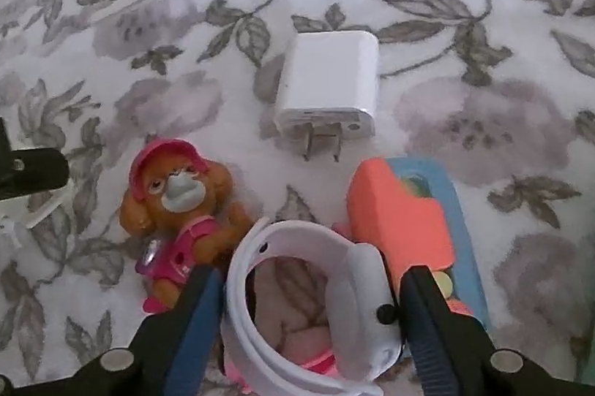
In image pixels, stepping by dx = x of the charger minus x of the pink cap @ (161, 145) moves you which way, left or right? right
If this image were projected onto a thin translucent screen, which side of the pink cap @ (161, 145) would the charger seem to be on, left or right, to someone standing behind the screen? left
